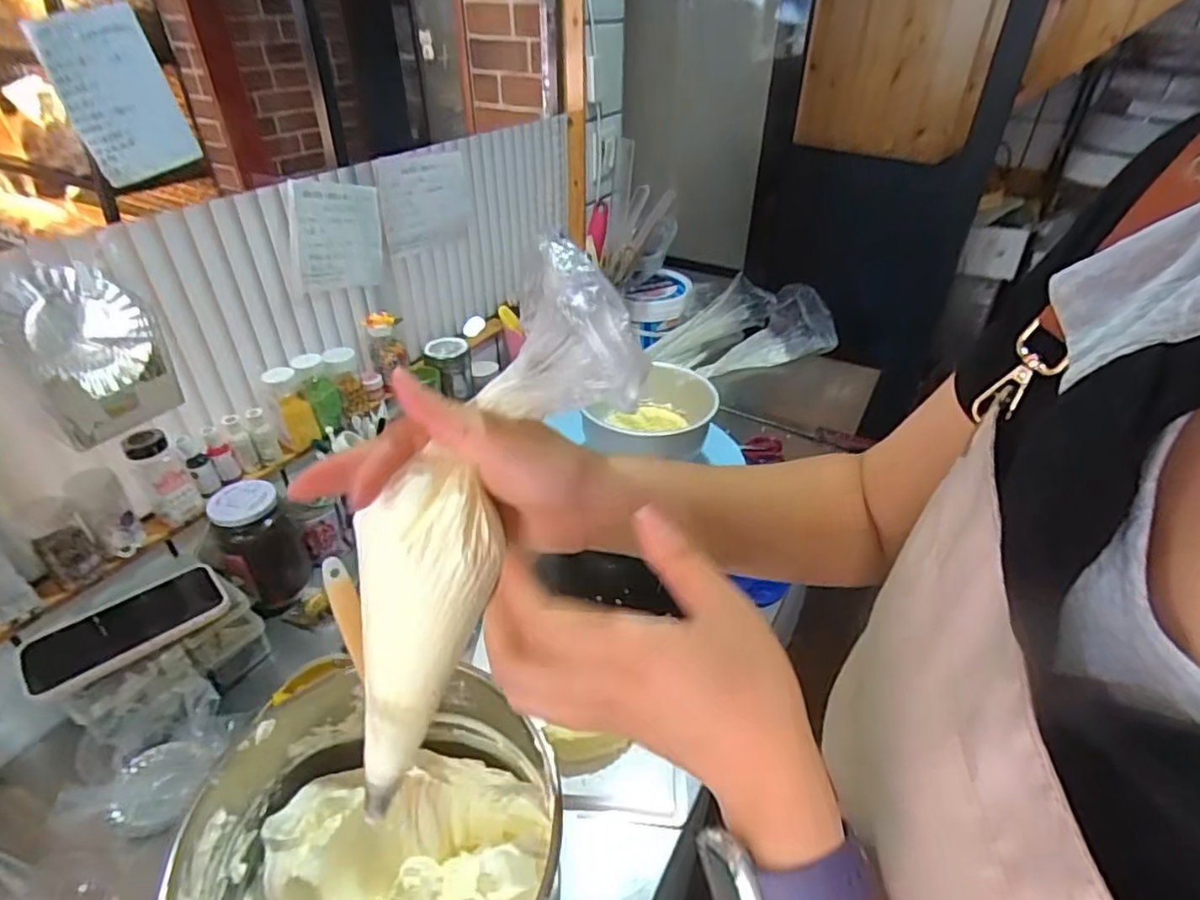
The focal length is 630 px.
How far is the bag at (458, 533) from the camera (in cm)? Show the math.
Opposite edges: (632, 323), (362, 762)
True span ~ 25.2 cm
Span in pixels = sqrt((632 - 362)**2 + (762 - 323)**2) = 515 px
Distance from the camera = focal length * true span / span in pixels = 630 * 25.2 / 515 = 30.8 cm
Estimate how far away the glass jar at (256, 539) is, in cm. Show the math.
Opposite edges: (210, 497), (305, 586)
True span ~ 15.6 cm
Span in pixels = sqrt((305 - 210)**2 + (586 - 497)**2) = 130 px
Distance from the camera = focal length * true span / span in pixels = 630 * 15.6 / 130 = 75.6 cm
